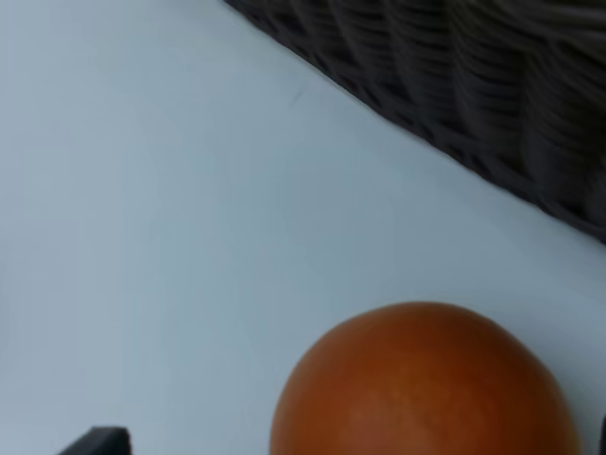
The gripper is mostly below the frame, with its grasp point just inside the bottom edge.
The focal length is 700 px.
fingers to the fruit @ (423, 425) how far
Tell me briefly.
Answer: About 1.6 centimeters straight-line.
